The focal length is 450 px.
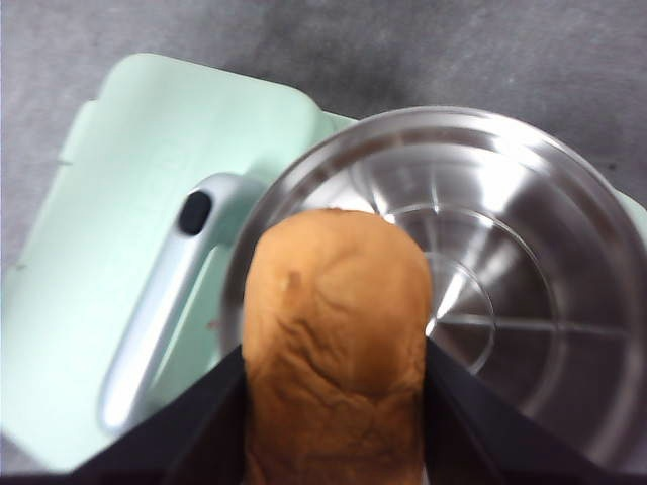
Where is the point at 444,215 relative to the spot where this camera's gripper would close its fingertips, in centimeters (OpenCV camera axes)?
(4.2, -3.9, 5.0)

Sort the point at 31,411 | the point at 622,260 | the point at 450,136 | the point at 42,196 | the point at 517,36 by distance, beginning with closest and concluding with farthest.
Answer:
the point at 622,260
the point at 450,136
the point at 31,411
the point at 517,36
the point at 42,196

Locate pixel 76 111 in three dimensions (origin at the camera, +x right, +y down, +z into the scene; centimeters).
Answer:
(-23.7, -12.0, 42.5)

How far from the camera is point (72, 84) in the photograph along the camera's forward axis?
0.43m

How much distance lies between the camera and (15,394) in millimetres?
275

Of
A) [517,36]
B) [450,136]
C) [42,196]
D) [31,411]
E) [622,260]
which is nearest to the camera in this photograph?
[622,260]

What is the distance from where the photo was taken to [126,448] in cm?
7.3

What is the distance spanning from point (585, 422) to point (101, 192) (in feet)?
0.91

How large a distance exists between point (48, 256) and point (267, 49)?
0.23 m

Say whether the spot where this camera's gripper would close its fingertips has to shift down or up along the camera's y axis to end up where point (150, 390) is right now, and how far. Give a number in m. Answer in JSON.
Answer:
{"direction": "down", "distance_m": 0.042}

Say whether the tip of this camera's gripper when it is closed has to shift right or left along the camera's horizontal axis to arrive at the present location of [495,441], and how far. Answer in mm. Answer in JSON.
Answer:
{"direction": "right", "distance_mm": 25}

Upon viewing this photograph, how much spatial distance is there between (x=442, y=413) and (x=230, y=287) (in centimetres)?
11.1

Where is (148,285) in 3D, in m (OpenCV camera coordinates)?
(-0.086, 0.021, 0.215)

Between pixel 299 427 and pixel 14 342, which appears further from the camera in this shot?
pixel 14 342

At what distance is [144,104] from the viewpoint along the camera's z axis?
0.28 m

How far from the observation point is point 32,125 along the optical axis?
44.1cm

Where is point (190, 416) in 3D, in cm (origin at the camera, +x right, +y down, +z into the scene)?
(-2.5, 3.1, 8.2)

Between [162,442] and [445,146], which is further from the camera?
[445,146]

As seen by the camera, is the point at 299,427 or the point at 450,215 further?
the point at 450,215

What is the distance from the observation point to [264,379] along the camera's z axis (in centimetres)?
9.3

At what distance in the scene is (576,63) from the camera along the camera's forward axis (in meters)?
0.30

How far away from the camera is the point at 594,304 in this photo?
0.15 metres

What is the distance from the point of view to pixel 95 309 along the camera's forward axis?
10.46 inches

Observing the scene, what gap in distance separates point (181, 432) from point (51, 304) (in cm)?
24.7

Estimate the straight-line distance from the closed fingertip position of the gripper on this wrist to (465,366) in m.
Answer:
0.07

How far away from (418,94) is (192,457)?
11.84 inches

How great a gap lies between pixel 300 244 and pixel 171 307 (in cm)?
13.7
